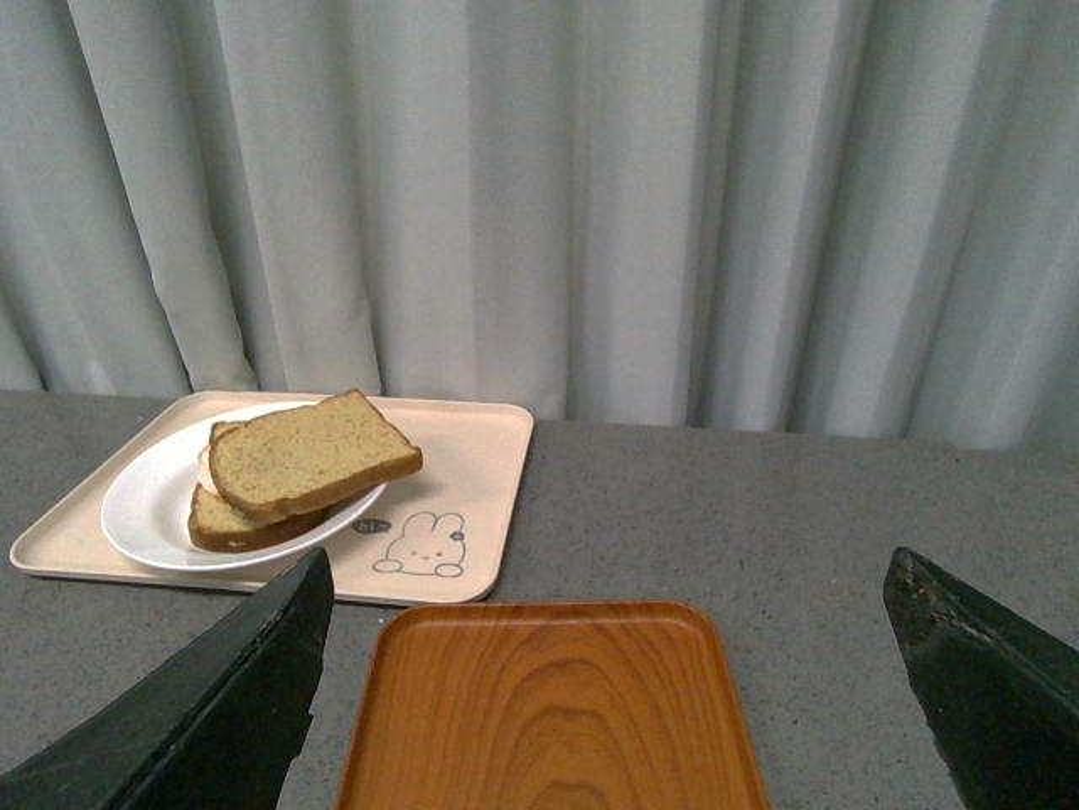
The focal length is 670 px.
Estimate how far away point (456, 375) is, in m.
0.69
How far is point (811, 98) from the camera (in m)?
0.53
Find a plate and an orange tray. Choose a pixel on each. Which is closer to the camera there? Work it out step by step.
Plate: at (147, 498), depth ≈ 57.9 cm
Orange tray: at (545, 704), depth ≈ 40.6 cm
Comparison: 40.6 < 57.9
Answer: orange tray
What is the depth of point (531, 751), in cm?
38.1
